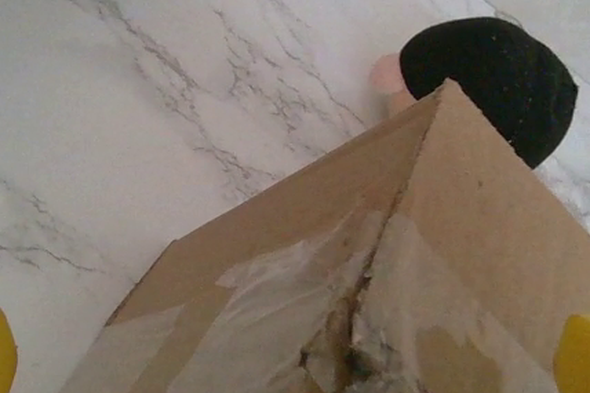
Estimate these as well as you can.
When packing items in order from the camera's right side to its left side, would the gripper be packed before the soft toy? no
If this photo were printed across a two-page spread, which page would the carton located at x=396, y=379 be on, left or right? right
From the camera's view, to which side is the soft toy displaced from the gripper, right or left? right
